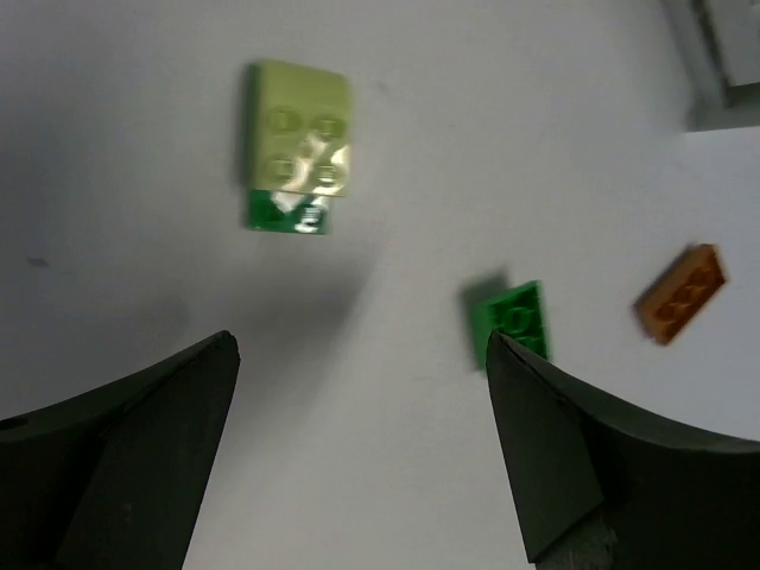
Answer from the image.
Which is farther from the spot the photo was taken from, the orange lego at pixel [695, 278] or the dark green lego at pixel [513, 314]? Answer: the orange lego
Whats the length of the orange lego at pixel [695, 278]
Give it in metres. Round it. Answer: roughly 0.07 m
